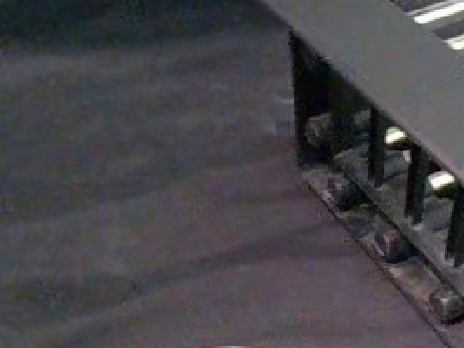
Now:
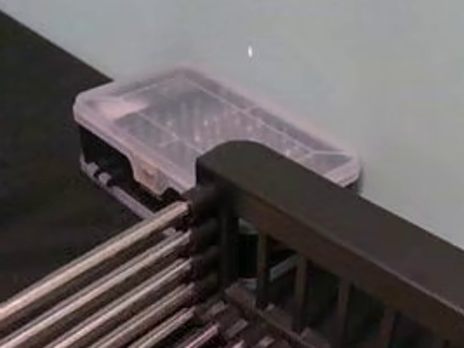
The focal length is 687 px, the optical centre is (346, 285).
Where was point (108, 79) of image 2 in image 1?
out of view
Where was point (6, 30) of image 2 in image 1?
out of view
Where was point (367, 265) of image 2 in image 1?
out of view
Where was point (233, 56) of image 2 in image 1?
out of view
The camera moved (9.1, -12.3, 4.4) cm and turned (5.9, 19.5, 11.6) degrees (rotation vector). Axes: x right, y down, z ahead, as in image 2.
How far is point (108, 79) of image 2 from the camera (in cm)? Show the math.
In image 1: out of view, so can't triangulate
Depth by eye: about 53.9 cm
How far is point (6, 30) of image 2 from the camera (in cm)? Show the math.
In image 1: out of view, so can't triangulate
Depth by eye: about 58.5 cm
